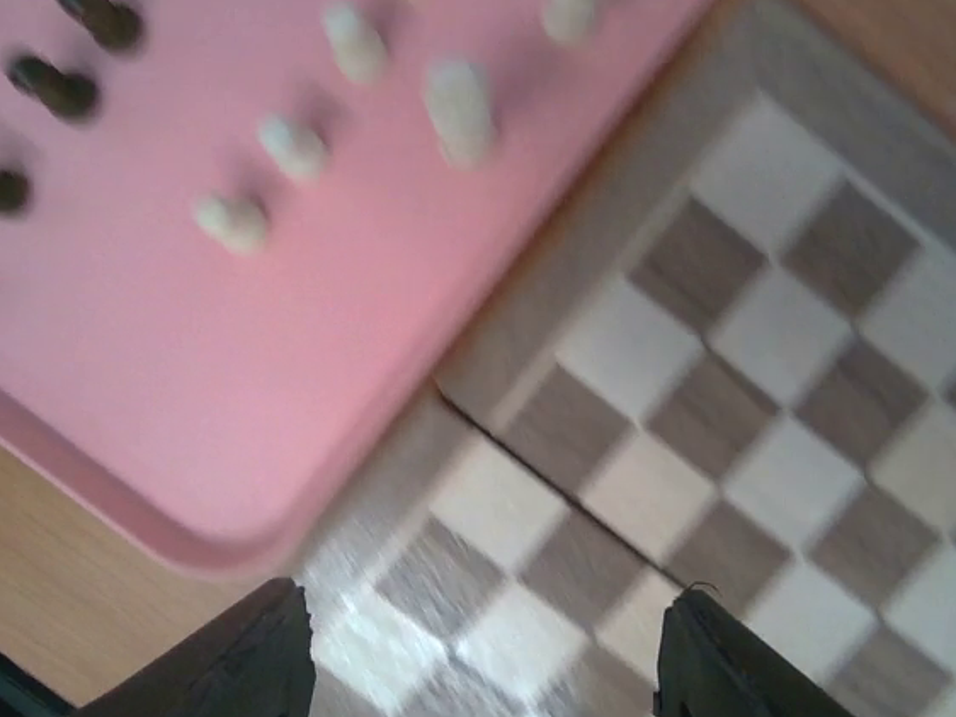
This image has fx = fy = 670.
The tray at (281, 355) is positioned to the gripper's left.
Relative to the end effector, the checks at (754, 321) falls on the right.
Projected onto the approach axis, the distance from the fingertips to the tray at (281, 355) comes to 5.0 in.
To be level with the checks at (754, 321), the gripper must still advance 4.3 in.
